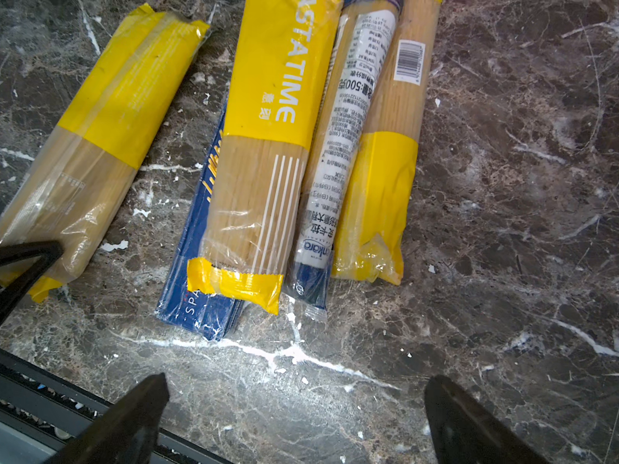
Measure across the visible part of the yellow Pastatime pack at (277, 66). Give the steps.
Physical size ~ 8.0 cm
Edges: (234, 58), (326, 76)
Size in pixels = sqrt((326 - 234)**2 + (76 - 58)**2) = 94 px
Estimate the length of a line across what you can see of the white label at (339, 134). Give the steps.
Physical size ~ 2.8 cm
Edges: (326, 131), (358, 140)
Size in pixels = sqrt((358 - 326)**2 + (140 - 131)**2) = 33 px
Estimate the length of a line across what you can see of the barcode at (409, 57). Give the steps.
Physical size ~ 3.7 cm
Edges: (407, 81), (412, 41)
Size in pixels = sqrt((412 - 407)**2 + (81 - 41)**2) = 40 px
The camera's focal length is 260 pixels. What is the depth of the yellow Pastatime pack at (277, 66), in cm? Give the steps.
Distance = focal length * physical size / size in pixels = 260 * 8.0 / 94 = 22.1 cm
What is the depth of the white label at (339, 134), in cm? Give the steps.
Distance = focal length * physical size / size in pixels = 260 * 2.8 / 33 = 22.1 cm
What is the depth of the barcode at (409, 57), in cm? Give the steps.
Distance = focal length * physical size / size in pixels = 260 * 3.7 / 40 = 24.1 cm
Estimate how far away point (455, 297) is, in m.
0.25
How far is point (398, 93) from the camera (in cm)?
23.6
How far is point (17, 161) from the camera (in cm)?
29.7
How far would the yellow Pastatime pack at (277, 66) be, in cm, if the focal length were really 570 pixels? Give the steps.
Distance = focal length * physical size / size in pixels = 570 * 8.0 / 94 = 48.5 cm
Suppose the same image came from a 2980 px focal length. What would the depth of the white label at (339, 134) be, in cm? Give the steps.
Distance = focal length * physical size / size in pixels = 2980 * 2.8 / 33 = 252.8 cm
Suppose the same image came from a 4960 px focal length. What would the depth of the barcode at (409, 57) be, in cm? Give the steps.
Distance = focal length * physical size / size in pixels = 4960 * 3.7 / 40 = 458.8 cm
